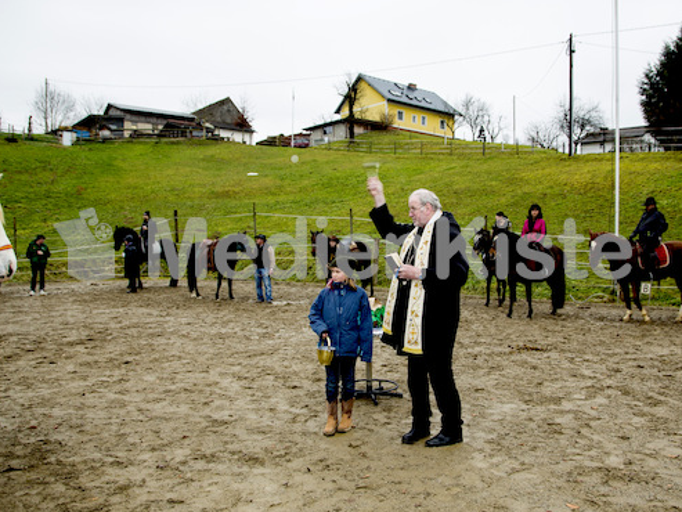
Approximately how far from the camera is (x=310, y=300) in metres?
13.2

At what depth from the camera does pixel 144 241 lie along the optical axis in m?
15.8

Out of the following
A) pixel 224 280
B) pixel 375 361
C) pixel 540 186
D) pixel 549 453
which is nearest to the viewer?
pixel 549 453

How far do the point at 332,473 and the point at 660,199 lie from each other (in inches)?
841

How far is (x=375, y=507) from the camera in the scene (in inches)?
131

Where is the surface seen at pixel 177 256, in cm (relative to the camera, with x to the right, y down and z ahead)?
(-612, 2, 1748)

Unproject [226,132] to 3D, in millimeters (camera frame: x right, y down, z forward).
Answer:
(-16315, -17623, 66118)

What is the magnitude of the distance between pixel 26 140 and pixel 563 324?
49615 mm

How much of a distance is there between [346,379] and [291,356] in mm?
3112

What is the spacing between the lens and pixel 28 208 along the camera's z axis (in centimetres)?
2793

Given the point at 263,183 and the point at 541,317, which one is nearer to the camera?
the point at 541,317

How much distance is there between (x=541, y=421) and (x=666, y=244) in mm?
8177

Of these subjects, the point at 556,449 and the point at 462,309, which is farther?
the point at 462,309

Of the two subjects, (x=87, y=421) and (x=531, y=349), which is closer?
(x=87, y=421)

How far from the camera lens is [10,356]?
7.61 m

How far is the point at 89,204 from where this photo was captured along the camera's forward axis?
29.8 meters

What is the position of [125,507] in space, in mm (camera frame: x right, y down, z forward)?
(-1543, 1795, 3351)

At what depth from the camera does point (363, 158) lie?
39.2 meters

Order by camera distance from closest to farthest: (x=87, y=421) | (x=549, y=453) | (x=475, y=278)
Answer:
(x=549, y=453) → (x=87, y=421) → (x=475, y=278)

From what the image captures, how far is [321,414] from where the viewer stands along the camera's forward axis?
515 cm

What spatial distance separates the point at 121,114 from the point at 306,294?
188ft

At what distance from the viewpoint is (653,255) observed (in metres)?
10.5

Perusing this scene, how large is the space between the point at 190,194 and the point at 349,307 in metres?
29.4
